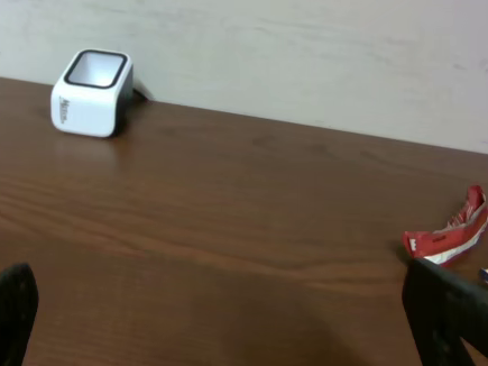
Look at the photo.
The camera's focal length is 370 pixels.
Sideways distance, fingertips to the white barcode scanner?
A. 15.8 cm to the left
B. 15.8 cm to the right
A

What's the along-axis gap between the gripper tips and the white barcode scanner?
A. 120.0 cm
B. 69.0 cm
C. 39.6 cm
C

